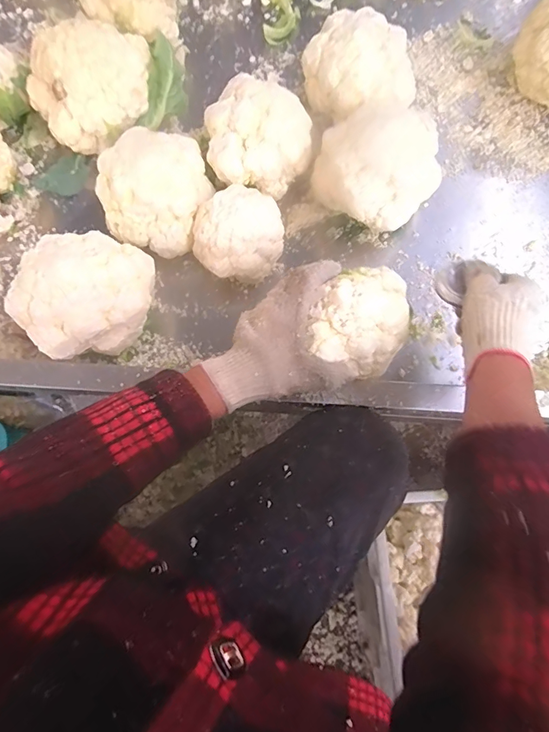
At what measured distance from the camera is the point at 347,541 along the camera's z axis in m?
0.440

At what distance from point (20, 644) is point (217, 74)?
80.4 cm

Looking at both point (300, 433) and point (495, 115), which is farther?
point (495, 115)

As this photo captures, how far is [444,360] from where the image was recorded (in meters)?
0.572

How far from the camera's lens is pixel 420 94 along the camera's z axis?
0.705 metres

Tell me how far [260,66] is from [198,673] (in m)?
0.837

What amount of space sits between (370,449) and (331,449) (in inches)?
1.56

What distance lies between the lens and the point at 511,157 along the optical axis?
2.222ft

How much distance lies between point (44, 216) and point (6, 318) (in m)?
0.172

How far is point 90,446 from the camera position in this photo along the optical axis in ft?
1.176

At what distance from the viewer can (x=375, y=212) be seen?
0.564 meters

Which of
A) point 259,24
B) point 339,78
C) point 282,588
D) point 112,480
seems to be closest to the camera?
point 112,480

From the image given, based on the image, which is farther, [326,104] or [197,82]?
[197,82]

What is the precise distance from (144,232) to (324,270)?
0.273 m

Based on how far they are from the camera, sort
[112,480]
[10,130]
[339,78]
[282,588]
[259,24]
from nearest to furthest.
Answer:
[112,480] → [282,588] → [339,78] → [10,130] → [259,24]

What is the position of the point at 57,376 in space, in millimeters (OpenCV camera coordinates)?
(-255, 12, 500)

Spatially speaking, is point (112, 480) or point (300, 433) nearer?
point (112, 480)

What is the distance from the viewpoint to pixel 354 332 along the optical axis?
426 mm

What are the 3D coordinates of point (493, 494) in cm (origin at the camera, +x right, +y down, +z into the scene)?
(14.5, 8.5, 28.3)

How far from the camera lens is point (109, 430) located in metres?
0.369

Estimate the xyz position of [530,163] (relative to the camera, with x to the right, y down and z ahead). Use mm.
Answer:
(405, -321, 676)

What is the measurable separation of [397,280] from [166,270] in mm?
332

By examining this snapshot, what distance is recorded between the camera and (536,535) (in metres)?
0.263
